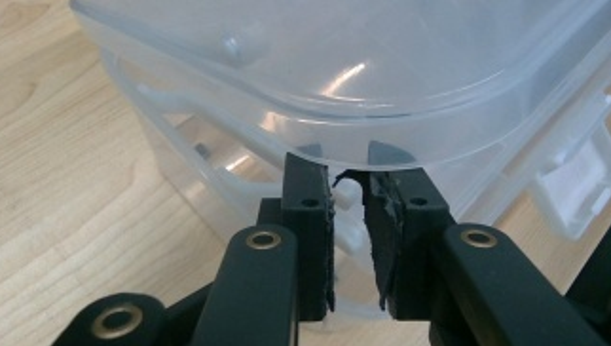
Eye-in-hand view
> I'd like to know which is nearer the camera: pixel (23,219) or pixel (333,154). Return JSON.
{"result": "pixel (333,154)"}
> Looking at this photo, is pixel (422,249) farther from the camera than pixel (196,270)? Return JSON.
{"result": false}
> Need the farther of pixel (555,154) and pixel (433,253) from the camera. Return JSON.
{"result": "pixel (555,154)"}
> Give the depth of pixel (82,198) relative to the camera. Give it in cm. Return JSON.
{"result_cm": 26}
